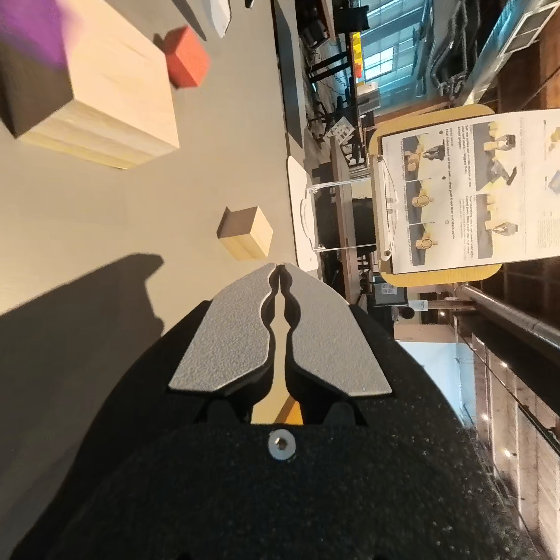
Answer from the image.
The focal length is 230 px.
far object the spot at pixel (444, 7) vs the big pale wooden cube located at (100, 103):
The spot at pixel (444, 7)
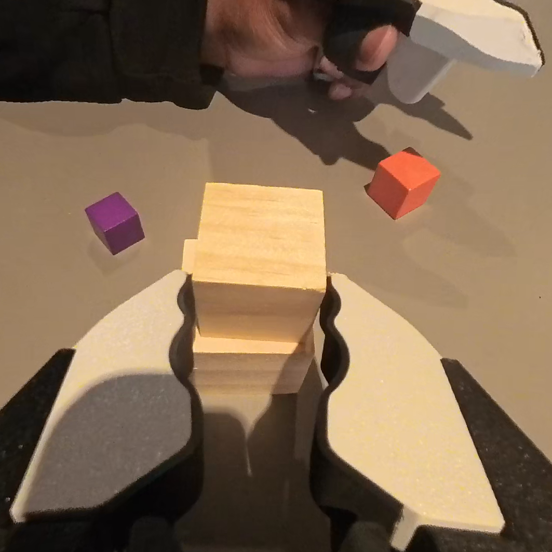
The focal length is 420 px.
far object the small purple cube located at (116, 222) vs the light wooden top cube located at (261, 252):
The small purple cube
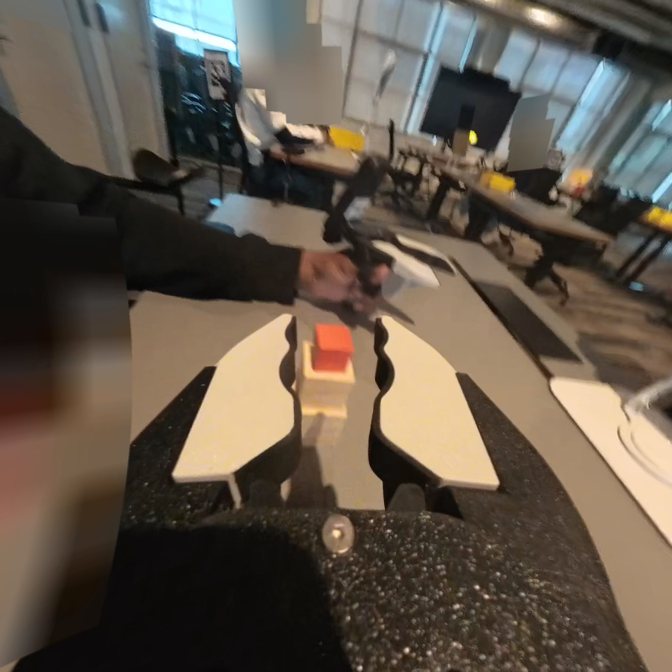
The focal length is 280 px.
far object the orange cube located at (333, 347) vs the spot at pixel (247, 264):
The spot at pixel (247, 264)
